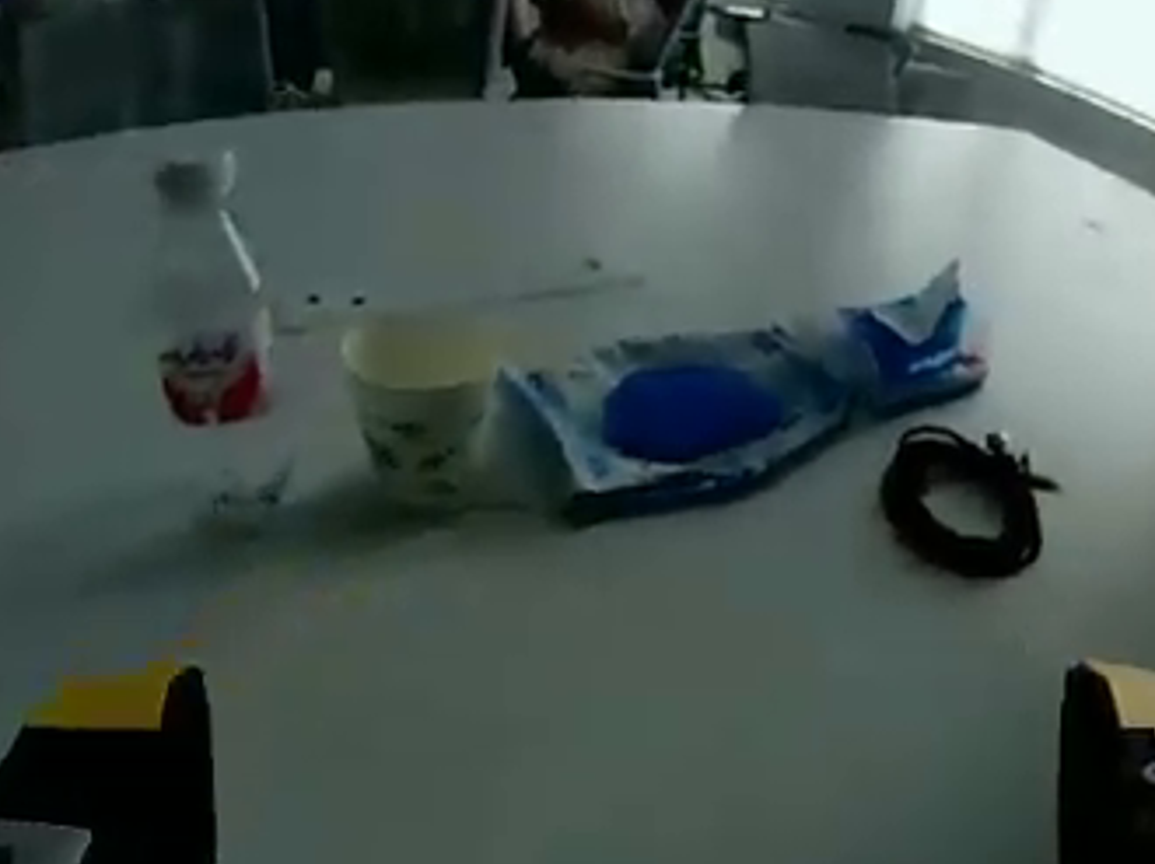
Checking the paper cup at (x=421, y=372) against the blue tissue pack at (x=656, y=421), the farther from the camera turns out to be the blue tissue pack.
A ruler laid along the paper cup at (x=421, y=372) would read about 9.2 centimetres.
